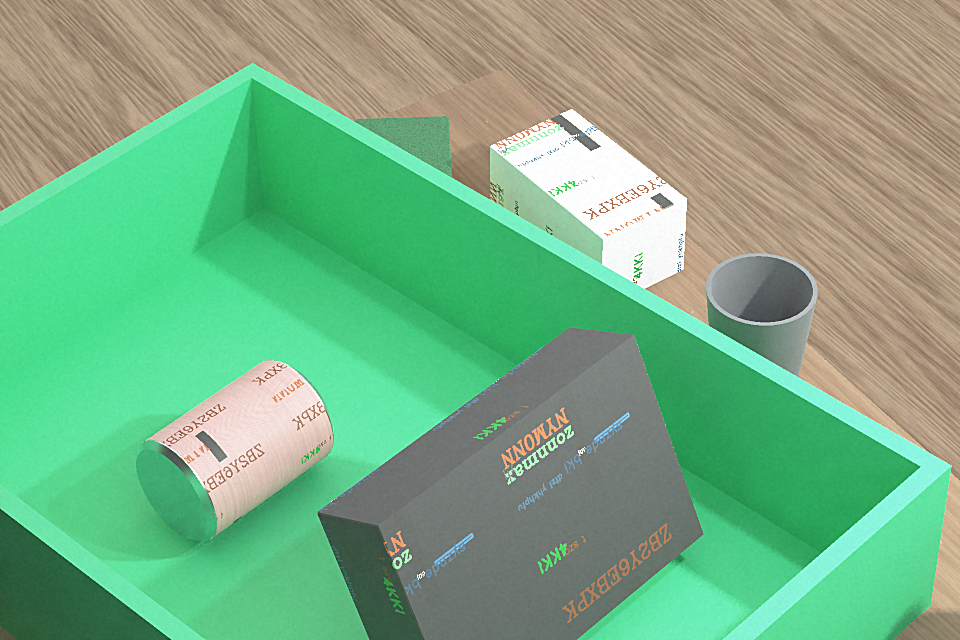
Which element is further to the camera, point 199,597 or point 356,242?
point 356,242

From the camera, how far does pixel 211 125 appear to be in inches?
71.06

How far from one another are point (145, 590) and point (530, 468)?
271 mm

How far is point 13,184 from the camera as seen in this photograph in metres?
3.335

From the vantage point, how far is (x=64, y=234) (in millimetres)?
1742

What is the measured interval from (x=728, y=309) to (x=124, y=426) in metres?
0.407

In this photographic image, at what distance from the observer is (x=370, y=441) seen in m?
1.704

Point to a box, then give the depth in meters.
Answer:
[591,197], 1.795 meters

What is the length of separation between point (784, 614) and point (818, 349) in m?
1.666

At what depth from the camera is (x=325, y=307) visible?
180.6cm

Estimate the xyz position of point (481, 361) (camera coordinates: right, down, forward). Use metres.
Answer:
(0.001, 0.028, 1.762)

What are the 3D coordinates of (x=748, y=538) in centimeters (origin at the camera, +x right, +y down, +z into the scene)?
(16.9, 13.8, 163.3)

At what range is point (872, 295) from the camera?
3.147 m

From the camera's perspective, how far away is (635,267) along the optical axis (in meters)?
1.800

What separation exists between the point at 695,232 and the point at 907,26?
548 mm

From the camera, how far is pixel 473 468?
1475 millimetres

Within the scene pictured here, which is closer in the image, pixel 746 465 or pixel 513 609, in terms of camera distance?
pixel 513 609

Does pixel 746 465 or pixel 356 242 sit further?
pixel 356 242
